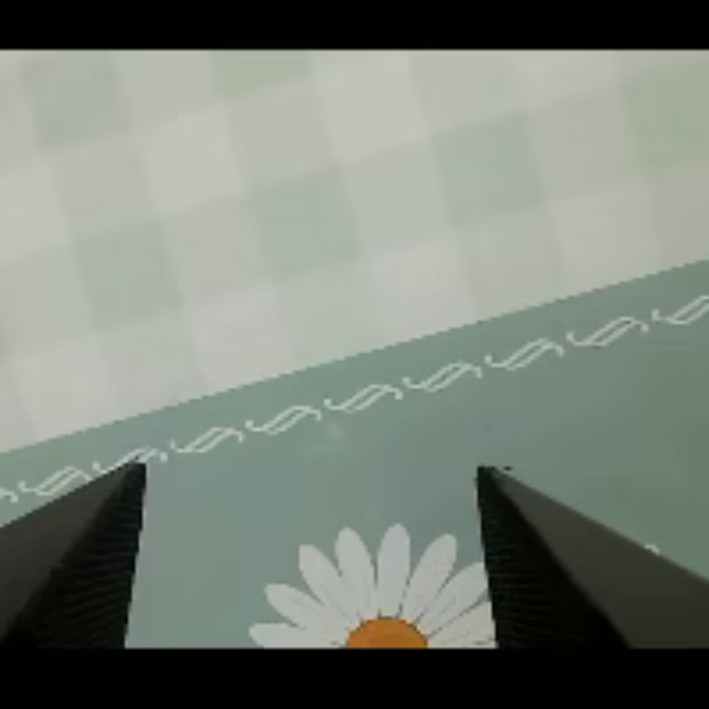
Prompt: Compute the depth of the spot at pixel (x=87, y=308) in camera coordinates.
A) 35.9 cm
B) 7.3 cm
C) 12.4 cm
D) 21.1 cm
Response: A)

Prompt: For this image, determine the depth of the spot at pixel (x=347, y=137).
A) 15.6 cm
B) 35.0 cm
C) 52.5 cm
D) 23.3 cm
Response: B)

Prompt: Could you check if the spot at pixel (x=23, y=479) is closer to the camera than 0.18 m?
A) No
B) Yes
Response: A)

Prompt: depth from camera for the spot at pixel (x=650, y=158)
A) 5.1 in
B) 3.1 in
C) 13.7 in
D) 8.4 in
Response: C)

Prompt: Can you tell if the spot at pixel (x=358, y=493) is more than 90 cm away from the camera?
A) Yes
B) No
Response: B)

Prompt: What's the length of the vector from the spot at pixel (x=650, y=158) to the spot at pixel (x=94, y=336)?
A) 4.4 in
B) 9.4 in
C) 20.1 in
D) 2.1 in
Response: B)

